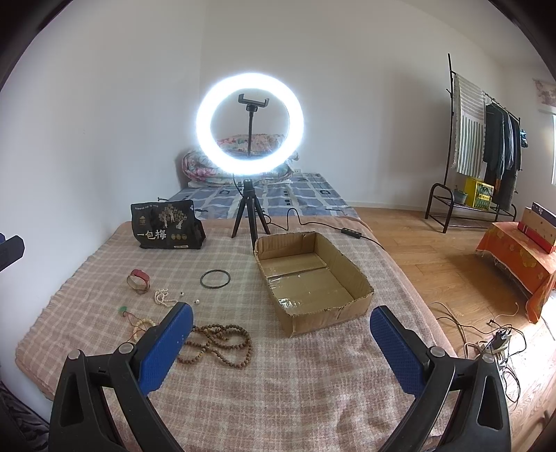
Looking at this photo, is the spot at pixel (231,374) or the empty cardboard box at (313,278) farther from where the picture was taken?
The empty cardboard box at (313,278).

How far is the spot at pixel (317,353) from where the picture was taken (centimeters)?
The depth is 30 centimeters.

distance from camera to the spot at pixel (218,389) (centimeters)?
25 centimeters.

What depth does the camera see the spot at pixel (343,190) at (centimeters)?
Maybe 188 centimeters.

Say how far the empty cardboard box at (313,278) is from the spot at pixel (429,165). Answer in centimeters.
That's roughly 208 centimeters.

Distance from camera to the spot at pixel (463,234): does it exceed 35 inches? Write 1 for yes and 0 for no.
1

